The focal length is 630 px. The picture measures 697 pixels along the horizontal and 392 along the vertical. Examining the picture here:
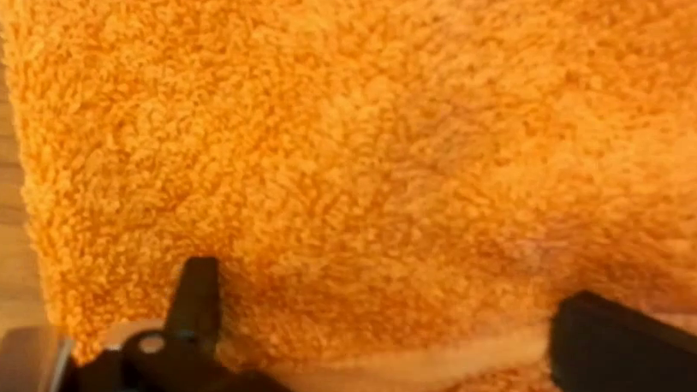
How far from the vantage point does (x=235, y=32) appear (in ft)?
0.554

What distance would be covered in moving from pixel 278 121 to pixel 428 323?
0.218 ft

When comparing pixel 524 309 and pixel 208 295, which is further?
pixel 524 309

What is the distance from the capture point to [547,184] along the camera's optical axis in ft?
0.541

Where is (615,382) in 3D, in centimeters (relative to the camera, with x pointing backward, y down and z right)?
(-14.1, 4.0, 5.7)

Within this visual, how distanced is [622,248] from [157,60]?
131 millimetres

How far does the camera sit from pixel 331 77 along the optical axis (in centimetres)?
16.7

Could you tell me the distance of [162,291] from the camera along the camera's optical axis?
0.170m

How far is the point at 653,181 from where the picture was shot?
0.539ft

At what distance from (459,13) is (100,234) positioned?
0.113m

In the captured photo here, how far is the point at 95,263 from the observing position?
17.0 cm

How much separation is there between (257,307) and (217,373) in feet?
0.221

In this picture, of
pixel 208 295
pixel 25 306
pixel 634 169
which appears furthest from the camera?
pixel 25 306

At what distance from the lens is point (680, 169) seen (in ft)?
0.541

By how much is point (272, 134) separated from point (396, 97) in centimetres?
3.4

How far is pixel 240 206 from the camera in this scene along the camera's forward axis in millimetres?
168

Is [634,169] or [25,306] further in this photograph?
[25,306]

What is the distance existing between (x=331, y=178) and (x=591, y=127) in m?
0.067

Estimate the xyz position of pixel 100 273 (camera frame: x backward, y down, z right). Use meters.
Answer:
(-0.170, 0.022, -0.070)

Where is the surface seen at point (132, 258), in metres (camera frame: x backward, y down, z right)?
(-0.170, 0.017, -0.061)

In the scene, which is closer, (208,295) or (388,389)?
(208,295)

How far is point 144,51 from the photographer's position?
0.169m

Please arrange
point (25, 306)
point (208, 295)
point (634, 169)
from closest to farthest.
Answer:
point (208, 295) → point (634, 169) → point (25, 306)
